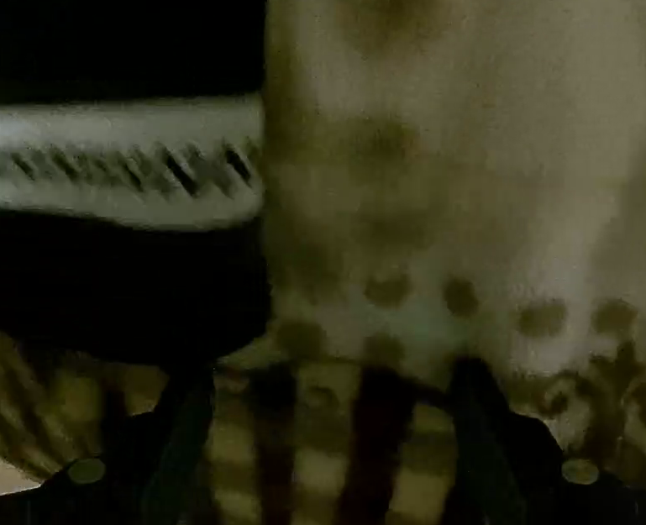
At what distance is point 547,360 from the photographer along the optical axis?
12.2cm

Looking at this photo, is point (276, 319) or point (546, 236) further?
point (276, 319)

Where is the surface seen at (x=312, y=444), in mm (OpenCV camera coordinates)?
(-3, 54, 145)

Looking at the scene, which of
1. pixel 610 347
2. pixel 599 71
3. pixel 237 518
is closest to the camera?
pixel 599 71

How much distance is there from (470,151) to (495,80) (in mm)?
17

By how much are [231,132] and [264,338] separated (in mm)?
59

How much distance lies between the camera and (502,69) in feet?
0.325

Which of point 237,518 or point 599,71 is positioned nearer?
point 599,71

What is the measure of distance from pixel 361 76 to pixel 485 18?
0.030 meters

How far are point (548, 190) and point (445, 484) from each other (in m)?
0.084

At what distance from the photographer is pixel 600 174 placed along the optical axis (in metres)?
0.101

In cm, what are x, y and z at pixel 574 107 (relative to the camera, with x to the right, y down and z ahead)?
(5.4, -3.3, 9.7)

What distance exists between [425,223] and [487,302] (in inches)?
0.99

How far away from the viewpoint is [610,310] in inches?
4.42

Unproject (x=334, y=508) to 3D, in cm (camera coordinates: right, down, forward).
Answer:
(0.3, 7.6, 14.6)

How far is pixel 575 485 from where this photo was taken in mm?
77

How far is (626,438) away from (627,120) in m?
0.087

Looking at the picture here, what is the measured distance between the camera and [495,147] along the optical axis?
107mm

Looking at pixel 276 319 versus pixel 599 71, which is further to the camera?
pixel 276 319

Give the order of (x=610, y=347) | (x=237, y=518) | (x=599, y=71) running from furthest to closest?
(x=237, y=518), (x=610, y=347), (x=599, y=71)

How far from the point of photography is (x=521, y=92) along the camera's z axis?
0.328 ft

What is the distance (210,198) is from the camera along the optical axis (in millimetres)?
125

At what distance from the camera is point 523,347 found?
4.82 inches
